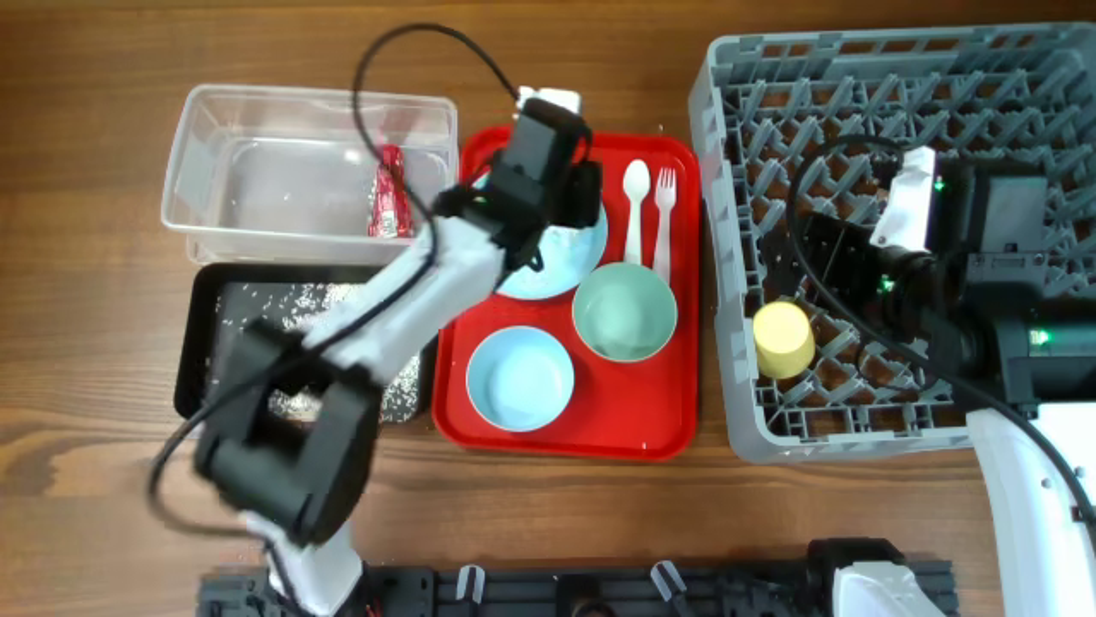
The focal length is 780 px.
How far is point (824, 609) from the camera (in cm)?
69.8
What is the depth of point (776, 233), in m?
0.651
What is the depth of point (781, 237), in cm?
64.1
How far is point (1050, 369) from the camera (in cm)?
42.2
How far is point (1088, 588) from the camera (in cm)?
39.7
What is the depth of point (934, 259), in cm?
55.2
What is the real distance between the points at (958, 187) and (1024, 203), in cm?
3.8
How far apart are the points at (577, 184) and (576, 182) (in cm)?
0.2
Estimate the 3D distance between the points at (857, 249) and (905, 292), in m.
0.060
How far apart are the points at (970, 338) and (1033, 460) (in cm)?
7.1
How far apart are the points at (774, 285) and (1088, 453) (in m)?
0.243
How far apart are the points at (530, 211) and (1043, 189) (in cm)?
36.0
